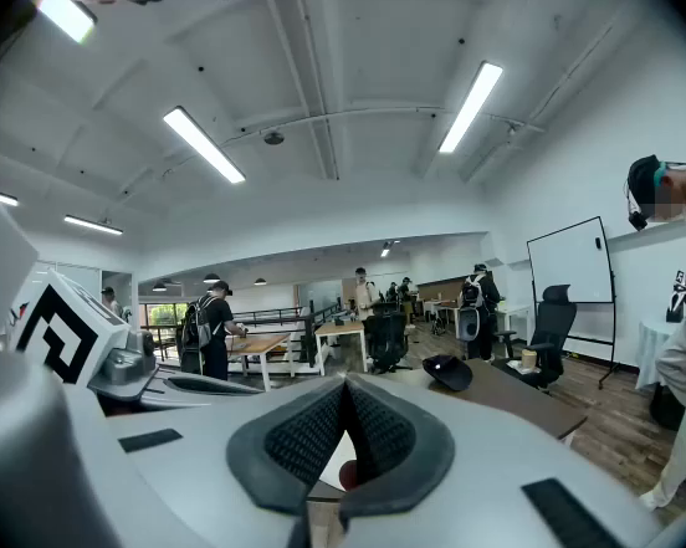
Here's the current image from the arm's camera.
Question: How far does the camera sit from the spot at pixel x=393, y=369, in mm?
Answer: 2253 mm.

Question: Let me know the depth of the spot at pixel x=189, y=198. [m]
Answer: 3.159 m.

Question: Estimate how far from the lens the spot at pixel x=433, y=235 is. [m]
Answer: 2.956 m.

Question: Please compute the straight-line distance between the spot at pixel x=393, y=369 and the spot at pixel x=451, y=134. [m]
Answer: 2.879 m.

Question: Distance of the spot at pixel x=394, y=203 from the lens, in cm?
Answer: 305.5 cm.

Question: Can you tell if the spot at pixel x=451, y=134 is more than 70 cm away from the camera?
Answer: Yes.

